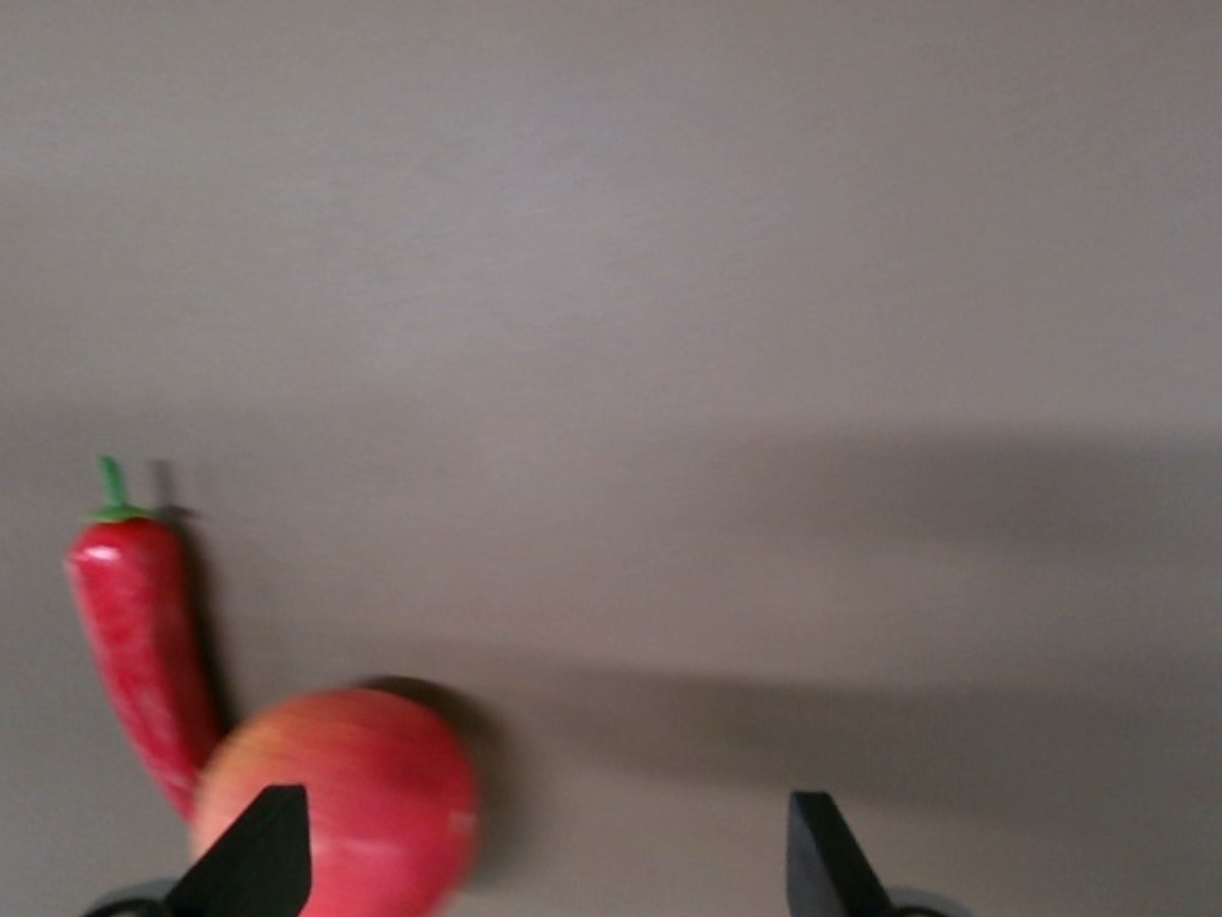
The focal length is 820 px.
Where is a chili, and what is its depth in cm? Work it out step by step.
Position in the image: (140, 638)
Endpoints: (98, 462), (198, 776)
Size in pixels = √((198 − 98)² + (776 − 462)²) = 330 px
True size ≈ 11.6 cm
Depth = focal length × true size / size in pixels = 820 × 11.6 / 330 = 28.8 cm
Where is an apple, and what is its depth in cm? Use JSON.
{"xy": [339, 814], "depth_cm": 21.6}
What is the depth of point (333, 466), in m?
0.266
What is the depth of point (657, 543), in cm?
24.7
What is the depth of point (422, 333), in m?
0.251
